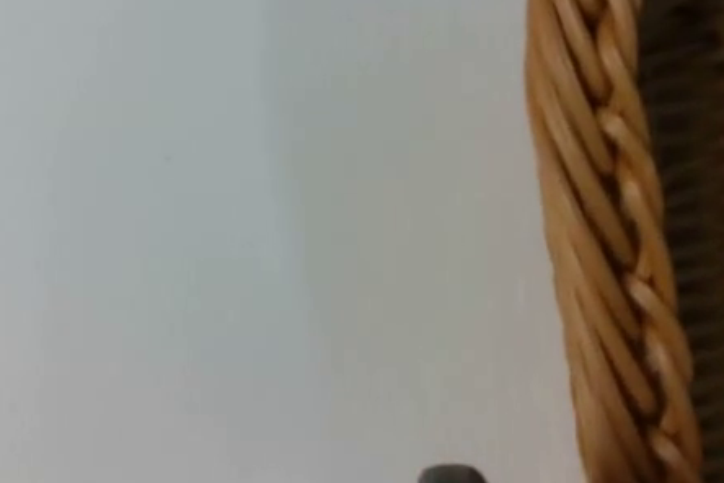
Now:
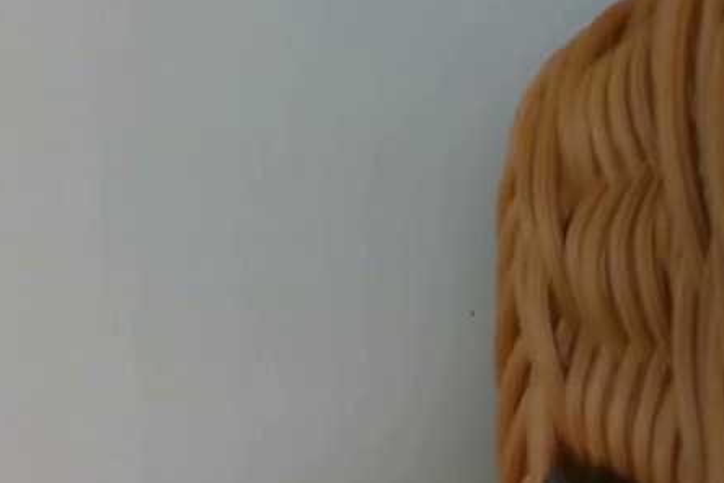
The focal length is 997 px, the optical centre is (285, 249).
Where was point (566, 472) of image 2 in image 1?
on the gripper
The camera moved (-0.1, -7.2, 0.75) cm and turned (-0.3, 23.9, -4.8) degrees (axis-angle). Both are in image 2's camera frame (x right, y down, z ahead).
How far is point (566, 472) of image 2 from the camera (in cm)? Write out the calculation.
In image 1: it moves with the camera, so can't triangulate
Estimated depth ~ 11.4 cm
